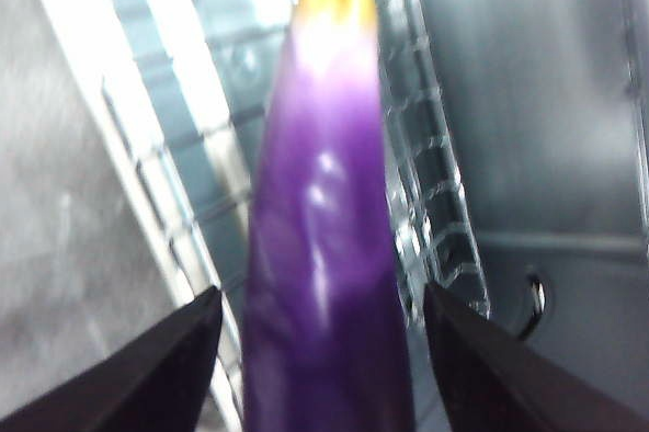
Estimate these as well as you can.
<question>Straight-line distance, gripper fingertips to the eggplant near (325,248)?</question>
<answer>30 mm from the fingertips.</answer>
